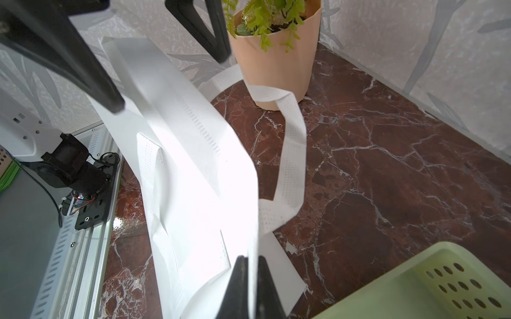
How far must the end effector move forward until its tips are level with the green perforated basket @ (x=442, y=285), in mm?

64 millimetres

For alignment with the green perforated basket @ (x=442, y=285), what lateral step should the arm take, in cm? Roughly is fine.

22 centimetres right

